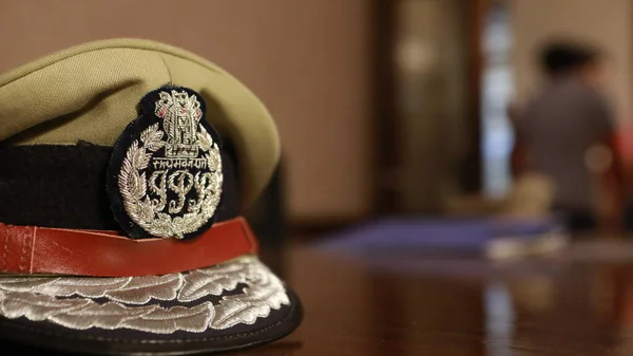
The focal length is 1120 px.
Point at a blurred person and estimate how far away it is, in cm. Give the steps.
Location: (568, 130)
Opposite edges: (566, 43), (572, 229)
Size in the image = √((572 − 566)² + (229 − 43)²) = 186 px
Actual size ≈ 80.0 cm
Distance from the camera = focal length × actual size ÷ size in the image = 1120 × 80.0 ÷ 186 = 481.7 cm
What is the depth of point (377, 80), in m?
5.904
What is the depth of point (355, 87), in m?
5.831
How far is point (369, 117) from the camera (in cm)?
595.6
